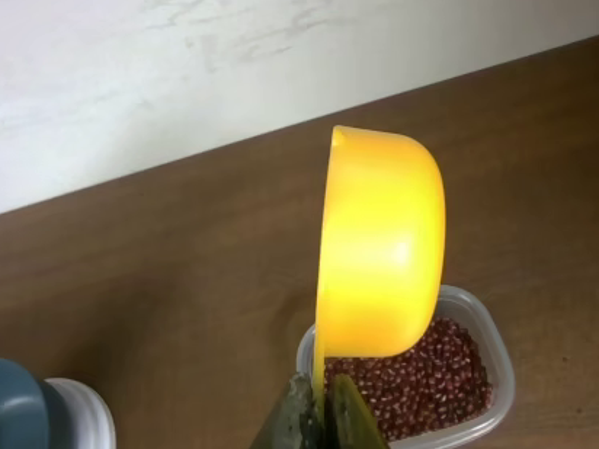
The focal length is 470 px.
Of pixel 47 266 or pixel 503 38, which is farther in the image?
pixel 47 266

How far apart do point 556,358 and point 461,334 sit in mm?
90

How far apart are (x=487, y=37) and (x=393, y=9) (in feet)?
0.433

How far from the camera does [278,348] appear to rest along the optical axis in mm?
469

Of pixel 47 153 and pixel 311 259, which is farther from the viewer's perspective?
pixel 47 153

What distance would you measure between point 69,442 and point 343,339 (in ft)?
1.294

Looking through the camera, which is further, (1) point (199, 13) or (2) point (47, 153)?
(2) point (47, 153)

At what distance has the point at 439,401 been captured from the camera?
36.2 centimetres

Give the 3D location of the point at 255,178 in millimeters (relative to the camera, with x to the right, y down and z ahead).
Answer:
(-53, -57, 584)

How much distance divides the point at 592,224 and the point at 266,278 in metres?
0.337

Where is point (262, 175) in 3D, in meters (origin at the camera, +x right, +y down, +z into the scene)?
(-0.044, -0.061, 0.584)

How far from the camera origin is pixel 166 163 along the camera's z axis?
24.90 inches

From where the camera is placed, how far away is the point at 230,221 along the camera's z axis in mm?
560

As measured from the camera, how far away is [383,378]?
0.383m

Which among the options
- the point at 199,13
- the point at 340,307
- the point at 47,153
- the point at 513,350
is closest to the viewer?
the point at 340,307

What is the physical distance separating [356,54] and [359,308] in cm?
48.9

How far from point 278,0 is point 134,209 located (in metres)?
0.308

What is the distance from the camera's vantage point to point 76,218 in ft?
2.039

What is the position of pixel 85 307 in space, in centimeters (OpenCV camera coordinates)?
(-24.3, 9.4, 54.9)

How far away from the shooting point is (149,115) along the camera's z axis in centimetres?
56.2

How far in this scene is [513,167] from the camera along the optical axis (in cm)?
50.4

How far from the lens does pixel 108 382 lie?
0.495 meters

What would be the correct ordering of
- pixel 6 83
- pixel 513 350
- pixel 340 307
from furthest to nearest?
1. pixel 6 83
2. pixel 513 350
3. pixel 340 307
